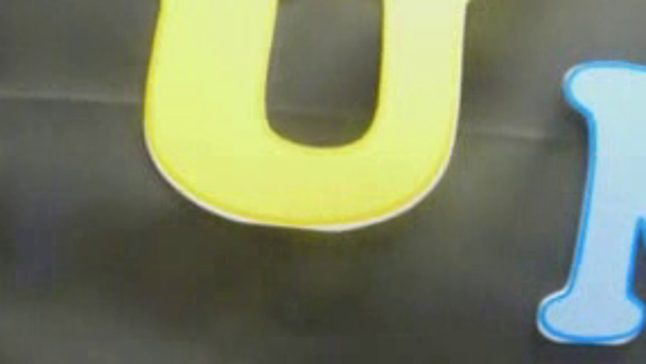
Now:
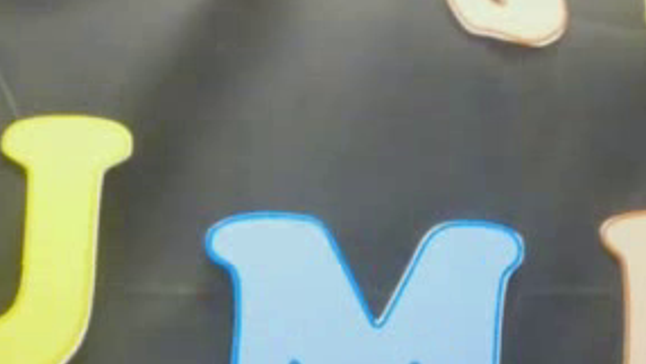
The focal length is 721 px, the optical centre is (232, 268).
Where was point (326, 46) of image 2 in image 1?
out of view
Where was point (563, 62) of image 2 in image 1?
out of view
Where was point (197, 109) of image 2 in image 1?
out of view
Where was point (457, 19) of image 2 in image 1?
out of view
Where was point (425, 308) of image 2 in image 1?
out of view
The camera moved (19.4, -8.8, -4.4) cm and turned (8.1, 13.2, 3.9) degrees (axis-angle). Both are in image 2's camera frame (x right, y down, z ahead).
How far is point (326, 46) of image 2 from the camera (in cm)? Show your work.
In image 1: out of view, so can't triangulate
Depth ≈ 81.1 cm
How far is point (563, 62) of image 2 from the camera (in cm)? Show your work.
In image 1: out of view, so can't triangulate
Depth ≈ 85.0 cm
